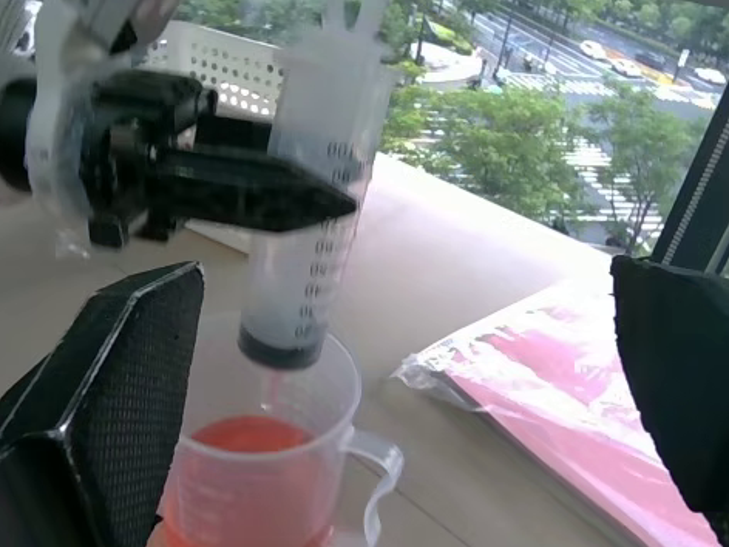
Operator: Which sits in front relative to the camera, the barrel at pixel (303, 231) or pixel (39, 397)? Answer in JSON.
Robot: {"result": "pixel (39, 397)"}
